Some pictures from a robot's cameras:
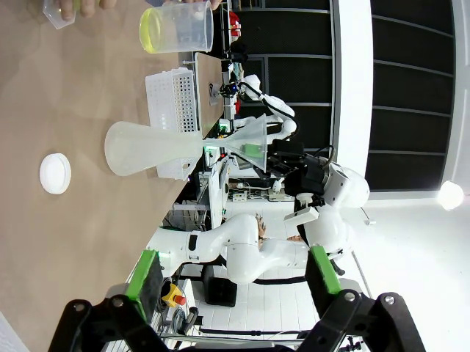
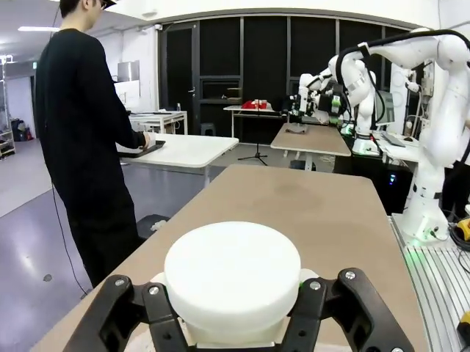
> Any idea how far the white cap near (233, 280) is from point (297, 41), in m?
4.83 m
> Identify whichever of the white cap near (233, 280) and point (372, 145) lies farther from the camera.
Point (372, 145)
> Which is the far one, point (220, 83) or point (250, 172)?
Point (220, 83)
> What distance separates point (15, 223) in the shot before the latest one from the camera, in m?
0.22 m
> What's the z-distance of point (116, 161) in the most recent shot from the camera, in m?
1.03 m
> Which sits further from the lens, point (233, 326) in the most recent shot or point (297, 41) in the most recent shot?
Point (297, 41) in the most recent shot
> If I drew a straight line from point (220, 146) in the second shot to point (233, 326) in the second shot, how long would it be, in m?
1.40 m
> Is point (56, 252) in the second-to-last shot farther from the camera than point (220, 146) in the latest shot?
No
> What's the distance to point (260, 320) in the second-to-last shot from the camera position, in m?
2.75 m
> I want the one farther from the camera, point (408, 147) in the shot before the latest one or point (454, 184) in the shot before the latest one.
Point (408, 147) in the shot before the latest one
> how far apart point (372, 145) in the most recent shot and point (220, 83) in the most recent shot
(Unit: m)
3.66 m
